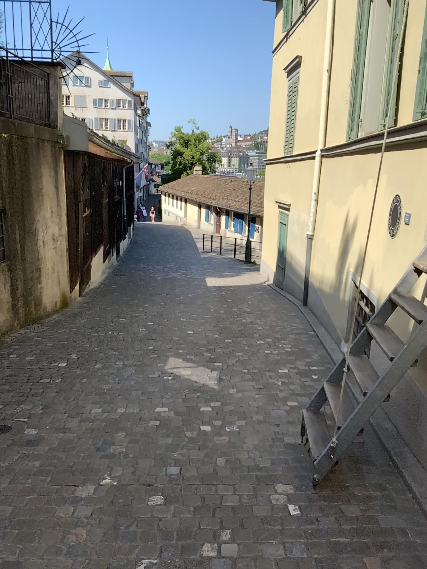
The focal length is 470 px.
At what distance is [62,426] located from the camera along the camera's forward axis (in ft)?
11.3

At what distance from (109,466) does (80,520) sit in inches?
20.5

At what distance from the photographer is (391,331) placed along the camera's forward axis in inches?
129

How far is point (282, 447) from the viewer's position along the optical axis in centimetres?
313

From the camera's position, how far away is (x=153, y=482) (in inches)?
106

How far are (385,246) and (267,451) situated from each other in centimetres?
192

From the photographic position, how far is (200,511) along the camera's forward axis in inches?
95.4

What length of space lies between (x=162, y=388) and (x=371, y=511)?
7.28ft

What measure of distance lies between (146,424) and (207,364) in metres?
1.54

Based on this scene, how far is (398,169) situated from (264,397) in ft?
7.18

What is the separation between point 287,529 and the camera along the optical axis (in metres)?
2.28

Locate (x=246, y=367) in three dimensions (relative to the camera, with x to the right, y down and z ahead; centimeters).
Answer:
(33, 86, 487)

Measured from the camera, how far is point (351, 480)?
107 inches

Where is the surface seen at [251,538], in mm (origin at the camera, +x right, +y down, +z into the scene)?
(172, 1190, 2213)

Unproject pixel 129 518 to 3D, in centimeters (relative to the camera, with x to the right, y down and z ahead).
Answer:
(-42, 117, 236)

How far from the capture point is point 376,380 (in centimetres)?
248

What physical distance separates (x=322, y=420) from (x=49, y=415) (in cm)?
205

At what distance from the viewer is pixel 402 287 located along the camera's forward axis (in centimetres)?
279
